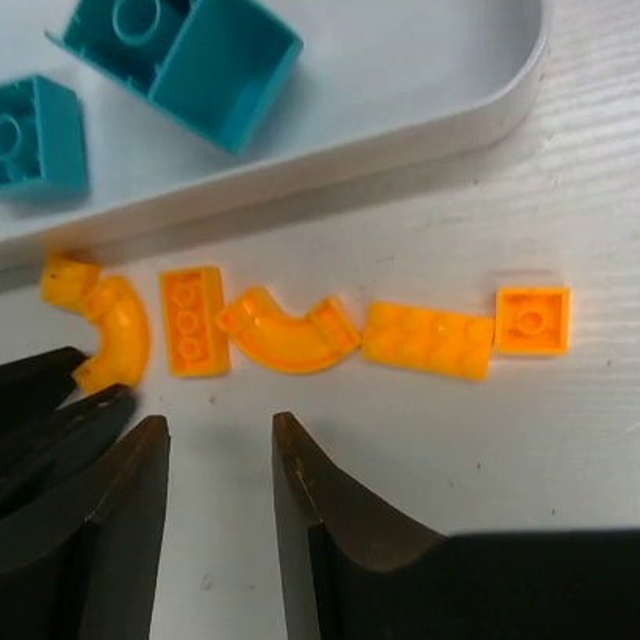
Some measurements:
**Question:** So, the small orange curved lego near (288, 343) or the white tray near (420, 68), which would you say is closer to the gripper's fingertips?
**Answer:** small orange curved lego

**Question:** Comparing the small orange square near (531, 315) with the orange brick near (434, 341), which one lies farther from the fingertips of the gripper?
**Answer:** small orange square

